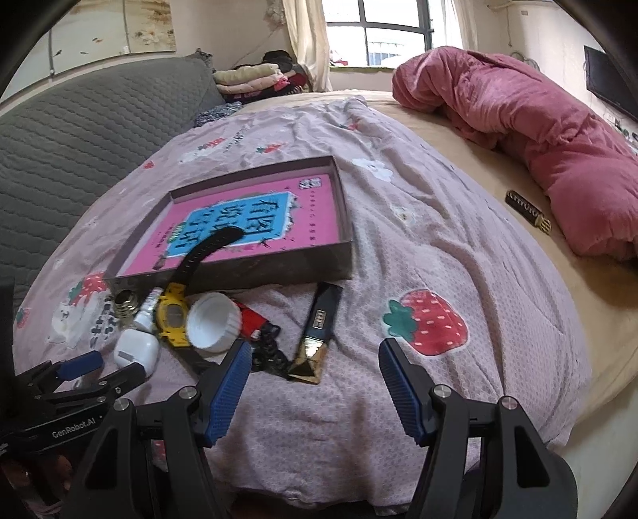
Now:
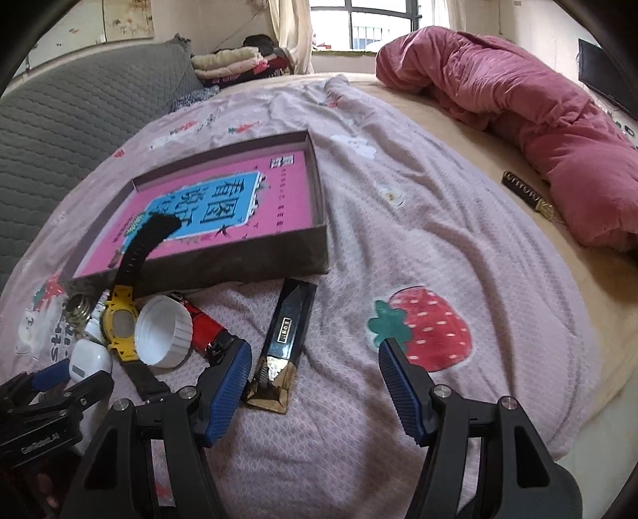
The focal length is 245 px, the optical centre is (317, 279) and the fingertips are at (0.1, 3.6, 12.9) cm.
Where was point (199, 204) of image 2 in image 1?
[239, 219]
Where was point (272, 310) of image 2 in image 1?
[306, 307]
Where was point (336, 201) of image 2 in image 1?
[358, 221]
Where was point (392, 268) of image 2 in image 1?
[403, 275]
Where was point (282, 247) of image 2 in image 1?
[315, 258]
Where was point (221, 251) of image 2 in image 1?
[262, 259]
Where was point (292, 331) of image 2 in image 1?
[325, 320]
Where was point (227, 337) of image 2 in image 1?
[270, 327]
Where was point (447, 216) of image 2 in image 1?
[452, 233]
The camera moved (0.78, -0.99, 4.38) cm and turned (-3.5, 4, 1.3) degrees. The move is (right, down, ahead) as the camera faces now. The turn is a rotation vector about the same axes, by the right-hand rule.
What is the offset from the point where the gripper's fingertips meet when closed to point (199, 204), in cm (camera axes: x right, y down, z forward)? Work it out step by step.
In image 1: (239, 219)
Lens distortion: too large to triangulate
Depth by eye ≈ 24.3 cm
Right of the camera ≈ -13.1 cm
Down from the camera ≈ -8.4 cm
Offset = (right, down, depth) − fingertips = (-13.1, -8.4, 24.3) − (0.1, 3.6, 12.9) = (-13.2, -12.0, 11.4) cm
Between the fingers? no
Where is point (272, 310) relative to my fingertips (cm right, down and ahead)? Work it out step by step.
In image 1: (306, 307)
Lens distortion: small
Without the rotation = (306, 307) rotated by (3.5, -4, -1.3) degrees = (289, 292)
Parallax in y = 292 − 310 = -18 px
Pixels from centre = 292 − 279 = 13 px
Depth = (focal length × move down − pixels from centre × move ahead) ÷ parallax = (245 × (-0.99) − 13 × 4.38) ÷ (-18) = (-242.55 − 56.94) ÷ (-18) = -299.49 ÷ (-18) = 16.6 cm
Right of the camera = (x − centre x) × depth ÷ focal length = (272 − 317) × 16.6 ÷ 245 = -3.0 cm
Down from the camera = (y − centre y) × depth ÷ focal length = (310 − 279) × 16.6 ÷ 245 = 2.1 cm
Offset = (right, down, depth) − fingertips = (-3.0, 2.1, 16.6) − (0.1, 3.6, 12.9) = (-3.1, -1.5, 3.7) cm
Between the fingers? no
